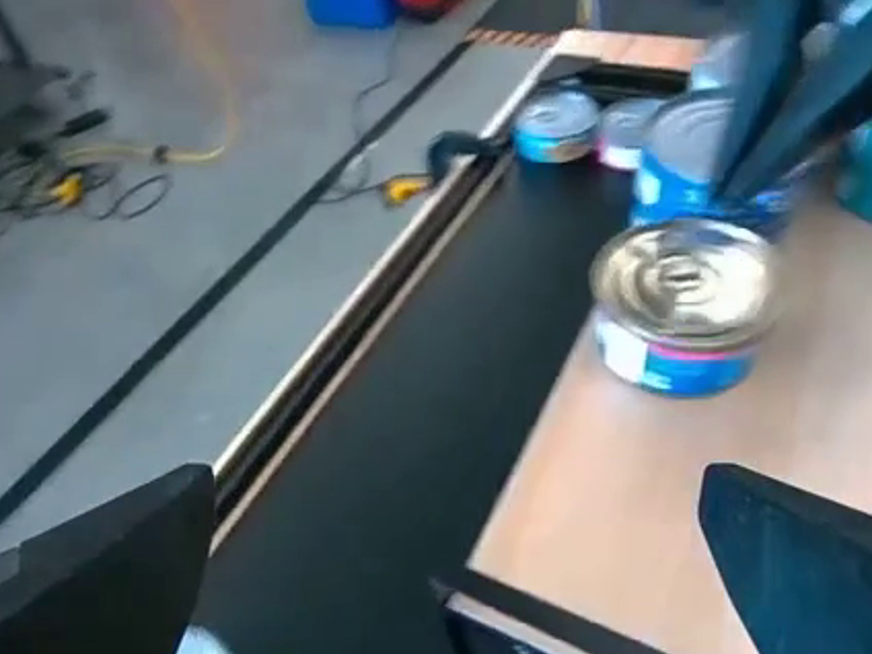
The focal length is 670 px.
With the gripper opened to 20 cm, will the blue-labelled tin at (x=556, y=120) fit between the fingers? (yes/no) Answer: yes
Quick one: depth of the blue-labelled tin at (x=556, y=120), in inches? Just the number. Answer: 26.9
